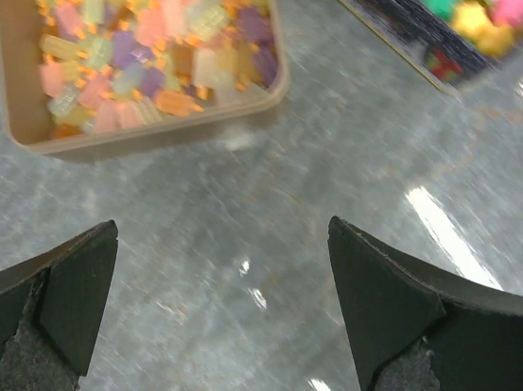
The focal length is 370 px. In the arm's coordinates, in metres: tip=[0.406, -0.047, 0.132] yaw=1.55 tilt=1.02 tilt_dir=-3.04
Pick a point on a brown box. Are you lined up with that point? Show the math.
Brown box: pixel (7, 95)
Going straight down, the gripper lands at: (257, 229)
Offset right in the picture ≈ -0.161 m
Offset up in the picture ≈ 0.091 m
Picture right, in the arm's axes = (cos(yaw), sin(yaw)) = (cos(1.55), sin(1.55)) = (0.021, 1.000)
Picture up, in the arm's axes = (-sin(yaw), cos(yaw)) = (-1.000, 0.021)
Move = offset right · picture right + offset up · picture up = -0.161 · (0.021, 1.000) + 0.091 · (-1.000, 0.021) = (-0.094, -0.159) m
New position = tip + move = (0.406, -0.047) + (-0.094, -0.159) = (0.312, -0.206) m
Length of the move = √((-0.094)² + (-0.159)²) = 0.185 m
Lined up (within 0.02 m)? 0.185 ≥ 0.02, so no
